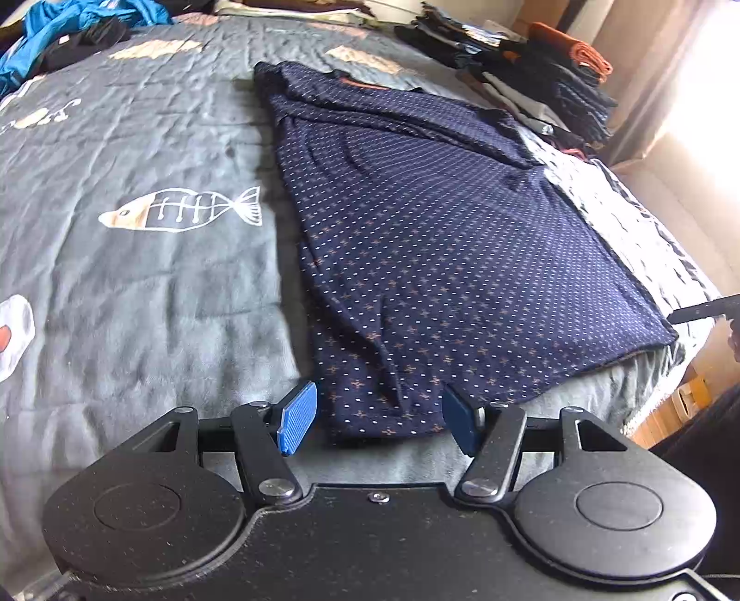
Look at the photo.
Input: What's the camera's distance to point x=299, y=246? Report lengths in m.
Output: about 0.234 meters
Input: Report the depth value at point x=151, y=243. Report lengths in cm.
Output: about 19.7 centimeters
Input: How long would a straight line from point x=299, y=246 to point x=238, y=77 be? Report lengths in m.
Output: about 0.395 meters
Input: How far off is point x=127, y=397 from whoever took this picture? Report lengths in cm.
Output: about 13.7 centimeters
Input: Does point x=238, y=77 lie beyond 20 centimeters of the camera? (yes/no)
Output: yes
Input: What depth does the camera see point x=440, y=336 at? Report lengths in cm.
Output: about 21.4 centimeters
